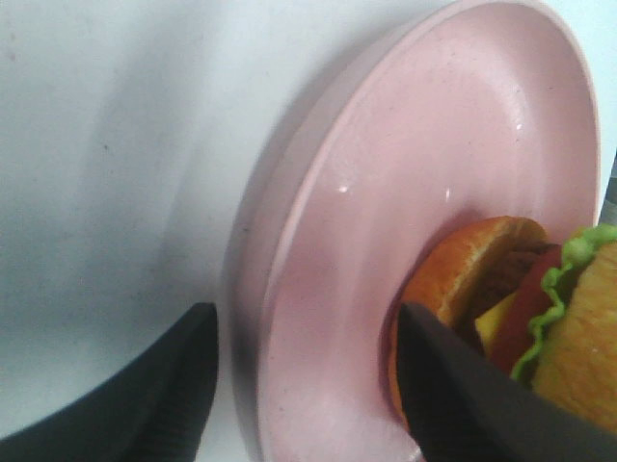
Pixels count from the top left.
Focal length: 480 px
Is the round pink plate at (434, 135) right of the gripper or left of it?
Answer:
right
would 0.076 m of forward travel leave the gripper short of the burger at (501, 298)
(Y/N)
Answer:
N
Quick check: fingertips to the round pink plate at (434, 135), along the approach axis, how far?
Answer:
8.6 cm
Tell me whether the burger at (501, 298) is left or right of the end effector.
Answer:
right
